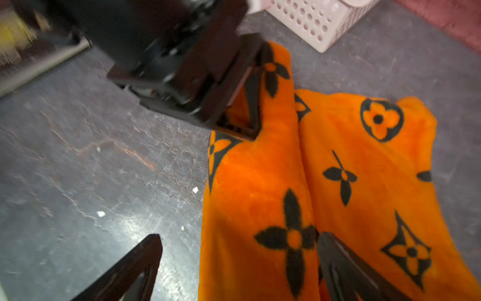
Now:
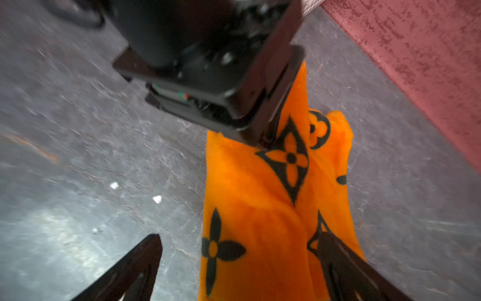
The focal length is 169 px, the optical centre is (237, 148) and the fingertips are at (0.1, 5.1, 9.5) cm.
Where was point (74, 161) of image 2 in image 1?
[166, 169]
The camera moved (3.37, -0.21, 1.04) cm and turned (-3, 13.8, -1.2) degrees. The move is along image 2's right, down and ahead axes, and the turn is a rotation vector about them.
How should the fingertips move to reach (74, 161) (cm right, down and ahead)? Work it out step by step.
In image 1: (166, 169)
Lens distortion: small
Without the rotation = (166, 169) rotated by (3, -13.8, 1.2) degrees = (112, 160)
Disparity in x = 112 - 74 = 38 px
Pixels from centre = 112 - 237 = -125 px
Depth = (focal length * move right - pixels from centre * move ahead) / disparity = (169 * 3.37 - (-125) * 1.04) / 38 = (569.53 - (-130)) / 38 = 699.53 / 38 = 18.4 cm
Right of the camera = (x - centre x) * depth / focal length = (74 - 237) * 18.4 / 169 = -17.7 cm
Down from the camera = (y - centre y) * depth / focal length = (161 - 148) * 18.4 / 169 = 1.4 cm
From the fingertips = (right, down, depth) - fingertips = (-17.7, 1.4, 18.4) - (0.1, 5.1, 9.5) = (-17.8, -3.7, 8.9) cm
Is that point where the fingertips would close? no
